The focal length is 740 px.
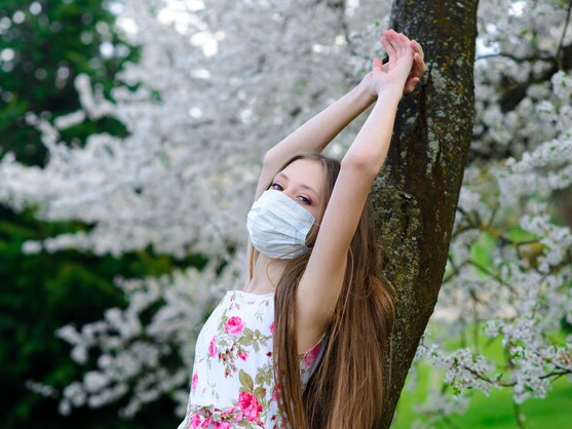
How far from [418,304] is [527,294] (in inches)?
58.4

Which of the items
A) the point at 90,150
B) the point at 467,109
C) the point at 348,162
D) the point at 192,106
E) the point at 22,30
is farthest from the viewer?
the point at 22,30

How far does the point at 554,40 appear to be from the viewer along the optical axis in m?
4.18

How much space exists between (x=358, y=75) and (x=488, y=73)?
1.03m

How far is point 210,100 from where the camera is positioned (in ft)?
17.2

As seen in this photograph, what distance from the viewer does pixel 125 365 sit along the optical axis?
6.72 meters

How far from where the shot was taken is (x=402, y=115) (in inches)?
79.6

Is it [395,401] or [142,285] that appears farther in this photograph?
[142,285]

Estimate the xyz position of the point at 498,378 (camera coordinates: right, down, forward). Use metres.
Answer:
(0.68, 0.52, 2.33)

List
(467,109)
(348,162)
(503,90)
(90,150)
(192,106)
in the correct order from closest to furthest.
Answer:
(348,162) → (467,109) → (503,90) → (192,106) → (90,150)

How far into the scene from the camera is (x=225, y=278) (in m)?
5.60

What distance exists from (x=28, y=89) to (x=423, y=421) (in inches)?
235

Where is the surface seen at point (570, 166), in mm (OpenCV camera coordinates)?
(1389, -233, 3575)

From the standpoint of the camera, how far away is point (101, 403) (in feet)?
22.9

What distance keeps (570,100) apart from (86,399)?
6031mm

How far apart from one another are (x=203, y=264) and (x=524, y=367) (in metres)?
5.71

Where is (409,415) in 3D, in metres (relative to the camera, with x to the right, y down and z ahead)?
(1.55, 2.52, 9.23)

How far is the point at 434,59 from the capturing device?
2041 mm

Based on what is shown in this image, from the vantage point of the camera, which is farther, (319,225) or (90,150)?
(90,150)

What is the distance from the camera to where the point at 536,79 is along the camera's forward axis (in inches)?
149

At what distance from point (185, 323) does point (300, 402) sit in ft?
15.1

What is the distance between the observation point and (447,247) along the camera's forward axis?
6.56ft
